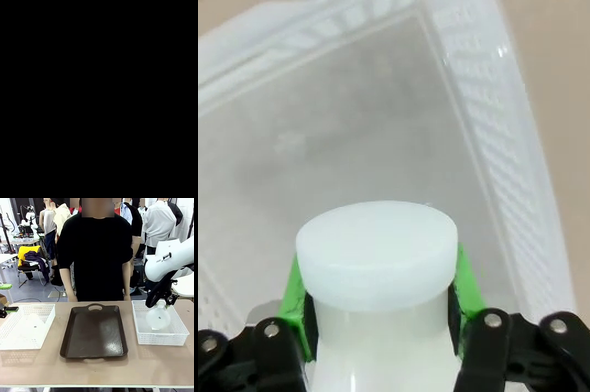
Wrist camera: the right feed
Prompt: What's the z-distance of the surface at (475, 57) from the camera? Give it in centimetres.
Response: roughly 19.8 centimetres

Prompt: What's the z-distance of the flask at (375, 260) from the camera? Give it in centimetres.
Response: roughly 11.6 centimetres

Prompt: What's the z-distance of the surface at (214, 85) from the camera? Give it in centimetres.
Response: roughly 19.2 centimetres

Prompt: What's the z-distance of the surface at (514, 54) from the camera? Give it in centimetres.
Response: roughly 19.9 centimetres

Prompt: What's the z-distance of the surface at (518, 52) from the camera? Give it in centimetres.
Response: roughly 19.9 centimetres

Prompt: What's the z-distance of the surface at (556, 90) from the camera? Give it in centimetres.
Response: roughly 20.8 centimetres

